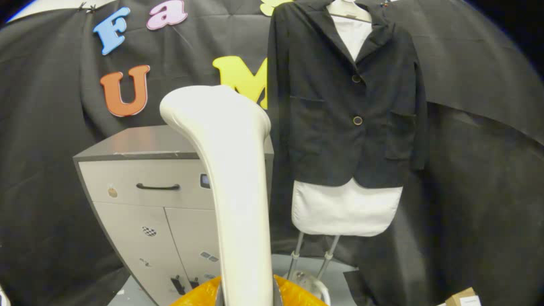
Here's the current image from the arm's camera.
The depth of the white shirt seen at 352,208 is 58.1 centimeters.
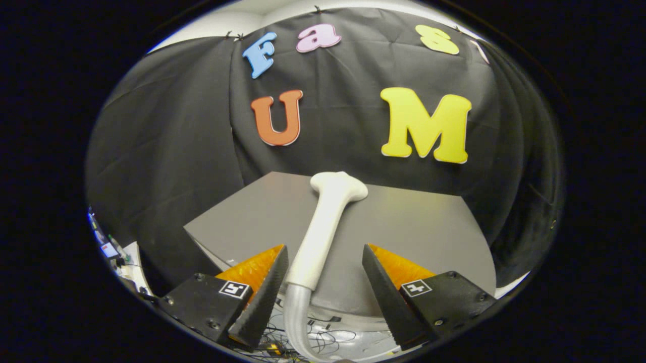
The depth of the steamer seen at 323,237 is 17.5 centimeters.
